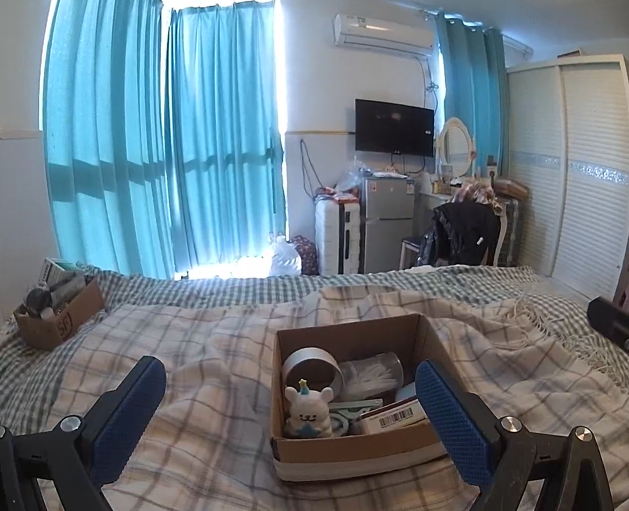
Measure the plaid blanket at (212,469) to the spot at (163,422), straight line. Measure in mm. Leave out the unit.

84

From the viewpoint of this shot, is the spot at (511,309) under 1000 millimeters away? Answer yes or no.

Yes

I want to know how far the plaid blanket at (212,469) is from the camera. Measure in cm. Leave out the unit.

26.2

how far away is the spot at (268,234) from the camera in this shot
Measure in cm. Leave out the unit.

259.1

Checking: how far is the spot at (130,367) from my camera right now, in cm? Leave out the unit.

38.7

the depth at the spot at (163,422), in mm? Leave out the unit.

292

